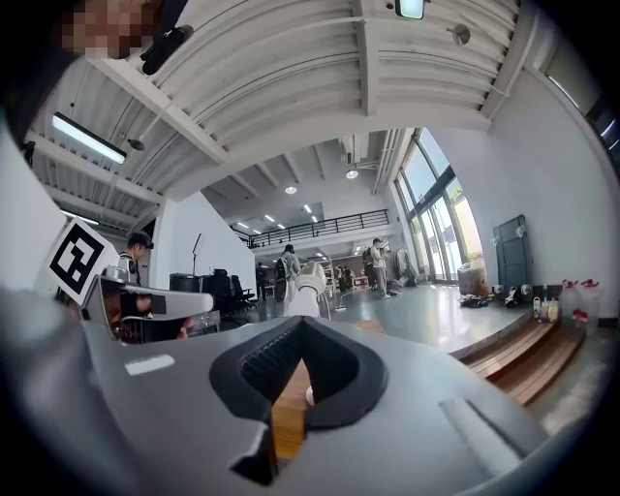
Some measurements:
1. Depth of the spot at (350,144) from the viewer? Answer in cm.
Approximately 443.5 centimetres.
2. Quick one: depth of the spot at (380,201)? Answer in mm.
Approximately 6785 millimetres.
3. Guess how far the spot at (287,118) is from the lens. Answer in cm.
Approximately 143.3 centimetres.
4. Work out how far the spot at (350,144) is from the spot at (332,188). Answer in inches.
Approximately 120.1 inches.
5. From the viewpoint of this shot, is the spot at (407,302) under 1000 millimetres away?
Nope.
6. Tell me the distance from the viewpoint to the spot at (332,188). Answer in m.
Approximately 7.440 metres.
